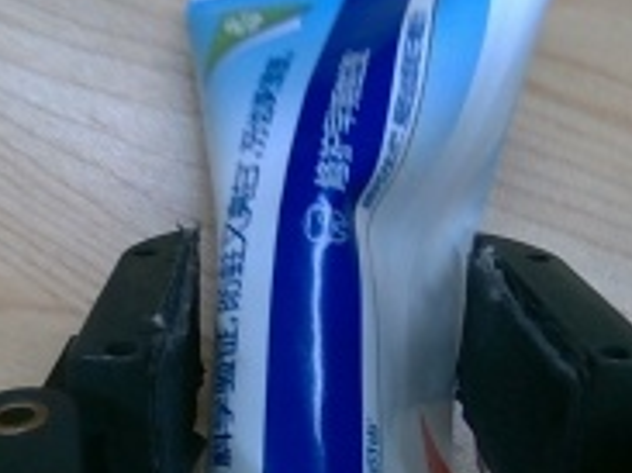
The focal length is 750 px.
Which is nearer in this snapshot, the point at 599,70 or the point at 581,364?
the point at 581,364

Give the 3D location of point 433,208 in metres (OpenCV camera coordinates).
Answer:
(0.015, -0.003, 0.098)

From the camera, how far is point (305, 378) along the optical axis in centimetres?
8.3

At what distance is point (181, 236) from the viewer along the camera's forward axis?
9.7 centimetres

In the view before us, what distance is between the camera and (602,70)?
145 millimetres

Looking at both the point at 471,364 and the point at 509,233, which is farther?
the point at 509,233

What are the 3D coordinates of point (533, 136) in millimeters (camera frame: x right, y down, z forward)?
(39, -18, 138)

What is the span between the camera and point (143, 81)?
129 mm

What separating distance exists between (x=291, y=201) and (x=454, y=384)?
3.2cm

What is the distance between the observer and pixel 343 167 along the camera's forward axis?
0.09 meters

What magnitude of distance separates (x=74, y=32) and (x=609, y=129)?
0.10m

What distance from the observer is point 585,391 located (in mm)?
71

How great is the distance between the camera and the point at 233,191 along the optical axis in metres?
0.09

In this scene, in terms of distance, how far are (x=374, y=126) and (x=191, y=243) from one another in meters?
0.03

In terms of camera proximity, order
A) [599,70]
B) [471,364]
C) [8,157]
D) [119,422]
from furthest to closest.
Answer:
1. [599,70]
2. [8,157]
3. [471,364]
4. [119,422]

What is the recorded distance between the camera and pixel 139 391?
70mm

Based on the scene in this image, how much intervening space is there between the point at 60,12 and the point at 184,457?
86 mm

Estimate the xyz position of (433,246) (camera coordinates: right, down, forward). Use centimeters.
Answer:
(1.5, 0.1, 9.8)

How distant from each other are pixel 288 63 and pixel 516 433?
0.05 metres

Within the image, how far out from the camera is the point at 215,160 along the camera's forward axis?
9.7 cm

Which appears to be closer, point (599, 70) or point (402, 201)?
point (402, 201)

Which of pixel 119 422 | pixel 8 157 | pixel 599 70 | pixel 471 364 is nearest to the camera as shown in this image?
pixel 119 422

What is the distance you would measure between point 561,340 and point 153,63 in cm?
8.6
